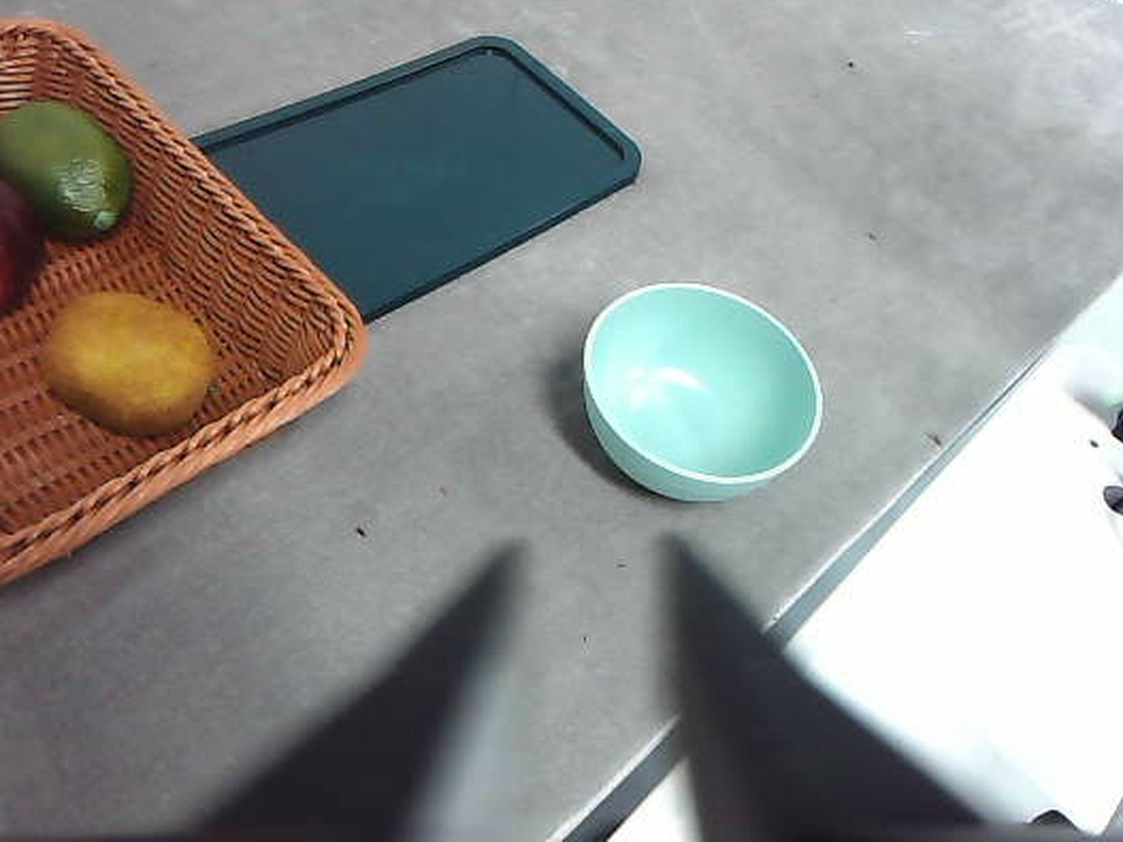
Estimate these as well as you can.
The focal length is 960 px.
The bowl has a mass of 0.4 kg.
Width across the green fruit @ 62,165, please. No need to be exact. Reply in plain English.
Answer:
2 inches wide.
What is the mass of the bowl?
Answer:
0.4 kg
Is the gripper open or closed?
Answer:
It is open.
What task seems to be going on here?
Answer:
The gripper may be about to move fruit between the basket and the bowl or tray.
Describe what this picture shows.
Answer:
A gripper points at a grey tabletop holding a mint-green bowl, a dark teal tray and an orange-brown wicker basket with fruit in it.
Which object has the greater depth, the teal bowl @ 702,391 or the yellowish fruit @ 128,363? Reply in plain English.
Answer:
The teal bowl.
